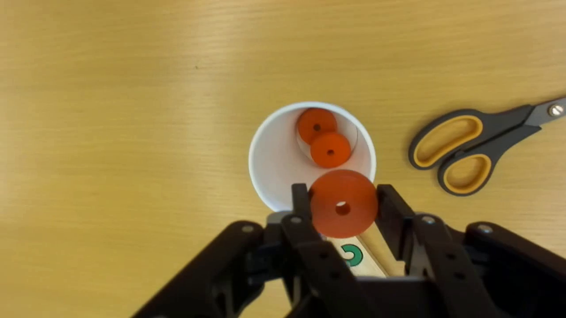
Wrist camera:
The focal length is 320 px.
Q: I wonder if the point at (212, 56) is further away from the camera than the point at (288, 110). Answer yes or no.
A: yes
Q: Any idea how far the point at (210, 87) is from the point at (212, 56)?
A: 0.031 m
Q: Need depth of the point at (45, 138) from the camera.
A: 0.416 m
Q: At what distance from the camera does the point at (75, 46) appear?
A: 0.362 m
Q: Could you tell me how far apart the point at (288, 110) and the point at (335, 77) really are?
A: 0.106 m
